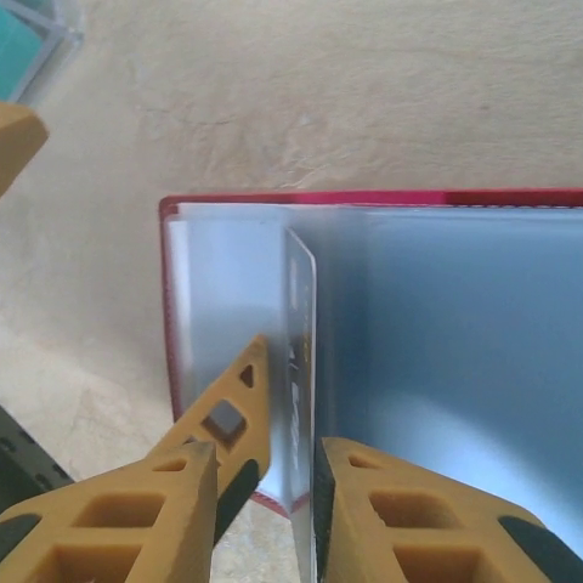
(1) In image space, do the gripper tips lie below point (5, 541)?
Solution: No.
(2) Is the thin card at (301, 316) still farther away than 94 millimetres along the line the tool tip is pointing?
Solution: no
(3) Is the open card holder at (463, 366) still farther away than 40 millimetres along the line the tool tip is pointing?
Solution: no
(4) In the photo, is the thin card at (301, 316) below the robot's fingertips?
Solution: No.
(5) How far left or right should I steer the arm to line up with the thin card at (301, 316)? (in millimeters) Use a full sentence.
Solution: Lining my fingers up with the thin card at (301, 316) takes a sideways move of 8 millimetres right.
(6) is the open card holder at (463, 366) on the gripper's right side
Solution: yes
